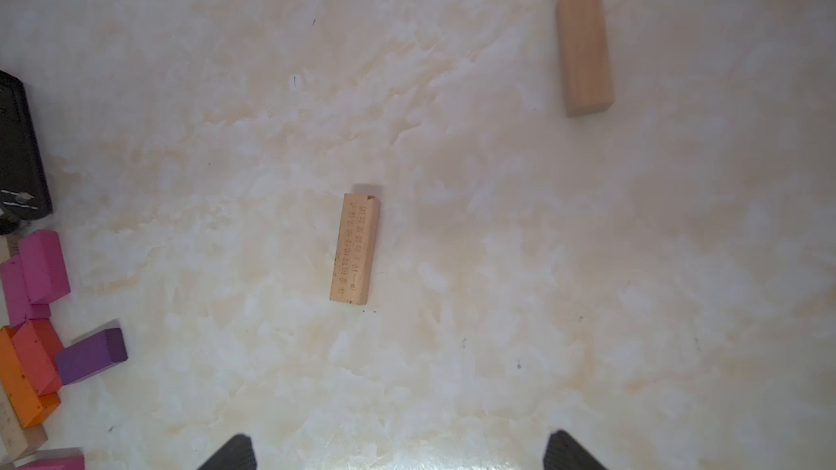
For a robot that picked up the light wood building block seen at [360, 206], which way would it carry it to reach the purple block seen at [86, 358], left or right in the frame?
Left
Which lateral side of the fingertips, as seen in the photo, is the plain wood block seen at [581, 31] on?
Right
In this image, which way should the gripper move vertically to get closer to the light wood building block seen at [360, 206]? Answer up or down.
Up
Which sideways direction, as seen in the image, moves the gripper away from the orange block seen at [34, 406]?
Right
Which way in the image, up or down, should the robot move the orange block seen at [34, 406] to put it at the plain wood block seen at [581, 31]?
Up
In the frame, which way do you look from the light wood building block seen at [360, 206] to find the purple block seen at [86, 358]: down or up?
Down
